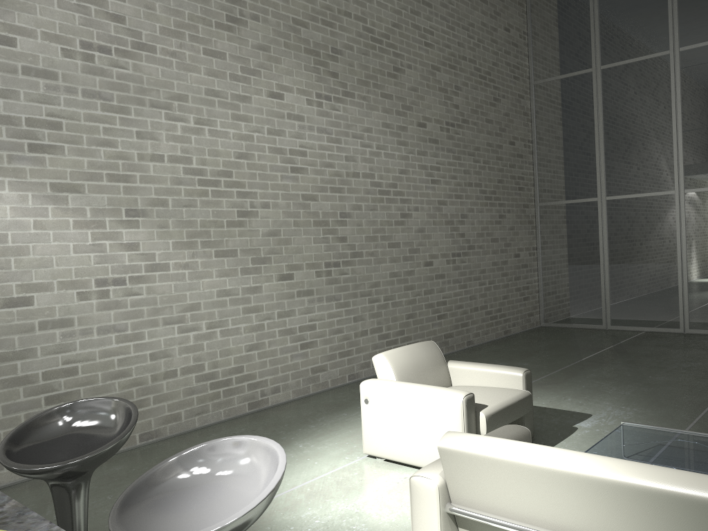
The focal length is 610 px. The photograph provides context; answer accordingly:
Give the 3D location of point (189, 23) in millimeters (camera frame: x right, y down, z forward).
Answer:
(-1388, -2048, 5182)

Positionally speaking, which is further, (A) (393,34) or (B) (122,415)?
(A) (393,34)

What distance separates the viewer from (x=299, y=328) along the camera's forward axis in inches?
238

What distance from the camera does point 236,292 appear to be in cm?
549

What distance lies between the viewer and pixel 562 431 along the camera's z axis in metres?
4.59

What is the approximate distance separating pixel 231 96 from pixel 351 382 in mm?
3163

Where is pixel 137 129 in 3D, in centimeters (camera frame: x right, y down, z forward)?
(-170, -106, 480)

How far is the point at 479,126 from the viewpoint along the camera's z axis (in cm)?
879

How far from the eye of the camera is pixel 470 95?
8.62m

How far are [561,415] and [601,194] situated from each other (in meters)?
5.40

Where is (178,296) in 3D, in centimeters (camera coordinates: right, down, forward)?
(-144, 25, 505)

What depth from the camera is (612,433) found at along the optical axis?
3677mm

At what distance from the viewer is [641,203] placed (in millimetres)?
9011

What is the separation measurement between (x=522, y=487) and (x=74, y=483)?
5.08ft

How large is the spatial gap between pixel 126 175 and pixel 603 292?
739 cm

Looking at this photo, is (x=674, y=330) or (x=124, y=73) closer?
(x=124, y=73)

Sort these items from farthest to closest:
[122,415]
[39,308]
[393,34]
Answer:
[393,34] → [39,308] → [122,415]

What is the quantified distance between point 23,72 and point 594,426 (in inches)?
191

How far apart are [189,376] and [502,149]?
20.2 feet

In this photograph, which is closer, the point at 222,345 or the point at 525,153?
the point at 222,345

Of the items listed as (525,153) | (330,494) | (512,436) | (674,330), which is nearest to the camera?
(512,436)

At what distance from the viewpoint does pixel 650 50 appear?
28.9ft

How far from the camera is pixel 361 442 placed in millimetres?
4570
